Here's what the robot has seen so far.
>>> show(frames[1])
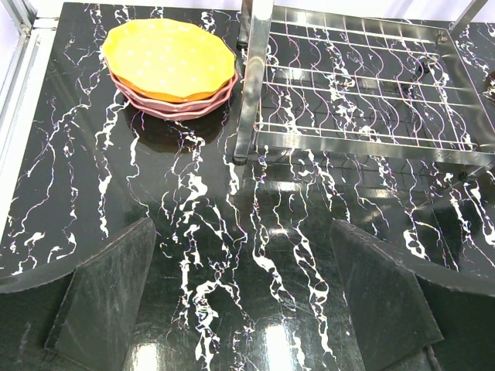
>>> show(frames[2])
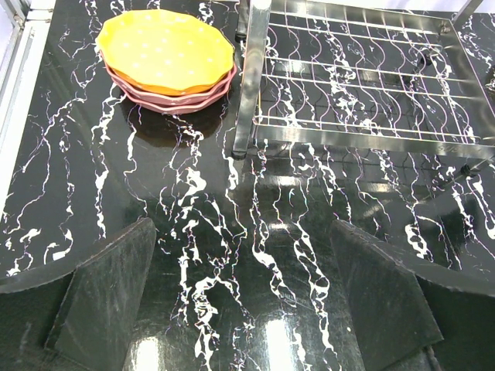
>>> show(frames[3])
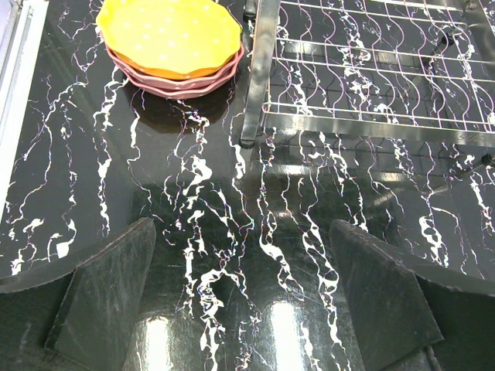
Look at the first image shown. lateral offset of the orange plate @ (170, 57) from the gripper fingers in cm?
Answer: Left 12.4 centimetres.
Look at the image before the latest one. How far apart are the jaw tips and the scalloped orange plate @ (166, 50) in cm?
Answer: Around 40.6 centimetres.
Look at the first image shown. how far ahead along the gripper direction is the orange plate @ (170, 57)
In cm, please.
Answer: Around 38.0 centimetres.
